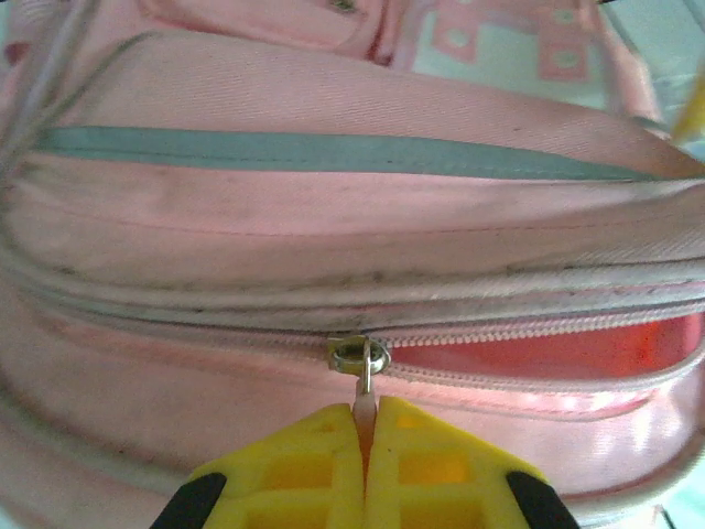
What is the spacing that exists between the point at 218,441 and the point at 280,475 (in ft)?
0.174

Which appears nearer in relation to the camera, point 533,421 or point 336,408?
point 336,408

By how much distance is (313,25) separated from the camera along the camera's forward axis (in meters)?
0.210

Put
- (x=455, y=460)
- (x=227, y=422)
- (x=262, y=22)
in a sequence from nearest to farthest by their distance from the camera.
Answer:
(x=455, y=460) → (x=227, y=422) → (x=262, y=22)

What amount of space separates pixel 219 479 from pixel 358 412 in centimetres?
3.0

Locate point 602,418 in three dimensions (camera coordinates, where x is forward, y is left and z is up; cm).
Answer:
(12.3, -7.1, -4.3)

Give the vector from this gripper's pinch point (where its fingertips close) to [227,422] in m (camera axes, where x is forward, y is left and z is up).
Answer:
(0.023, 0.035, -0.008)

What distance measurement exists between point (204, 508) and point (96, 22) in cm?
20.5

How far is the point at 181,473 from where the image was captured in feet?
0.372

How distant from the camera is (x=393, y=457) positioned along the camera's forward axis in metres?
0.069

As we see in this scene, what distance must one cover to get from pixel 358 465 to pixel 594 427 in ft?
0.294

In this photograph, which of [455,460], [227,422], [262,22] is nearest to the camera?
[455,460]

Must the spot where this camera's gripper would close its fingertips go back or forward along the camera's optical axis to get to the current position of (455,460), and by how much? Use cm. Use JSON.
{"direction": "back", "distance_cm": 2.4}

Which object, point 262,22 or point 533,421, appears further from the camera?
point 262,22

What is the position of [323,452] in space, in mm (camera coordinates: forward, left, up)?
(71, 4, -30)

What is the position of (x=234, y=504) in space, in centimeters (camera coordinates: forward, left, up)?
(5.7, 1.5, -3.1)

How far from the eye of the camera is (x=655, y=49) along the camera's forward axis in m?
0.387

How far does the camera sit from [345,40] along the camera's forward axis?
0.212 metres

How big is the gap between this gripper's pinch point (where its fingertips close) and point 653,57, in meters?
0.452

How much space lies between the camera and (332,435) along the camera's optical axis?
7.5 centimetres

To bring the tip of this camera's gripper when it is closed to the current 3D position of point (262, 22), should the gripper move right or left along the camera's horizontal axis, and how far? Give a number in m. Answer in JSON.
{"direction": "left", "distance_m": 0.043}

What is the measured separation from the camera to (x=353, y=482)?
2.44 inches

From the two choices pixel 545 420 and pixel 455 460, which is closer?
pixel 455 460

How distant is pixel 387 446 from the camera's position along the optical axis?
71 millimetres

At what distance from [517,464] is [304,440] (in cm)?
3.4

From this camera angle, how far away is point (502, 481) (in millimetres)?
62
